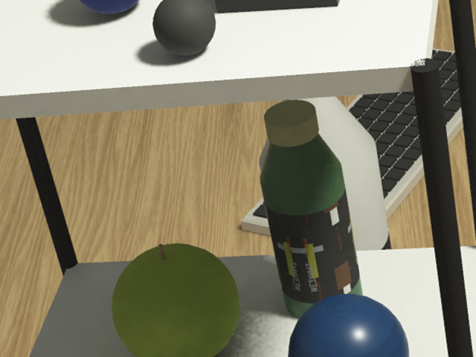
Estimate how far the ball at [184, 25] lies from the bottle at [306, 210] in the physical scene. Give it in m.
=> 0.21 metres
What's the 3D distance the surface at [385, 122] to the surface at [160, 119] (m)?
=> 0.27 metres
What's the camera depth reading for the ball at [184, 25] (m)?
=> 0.67 metres
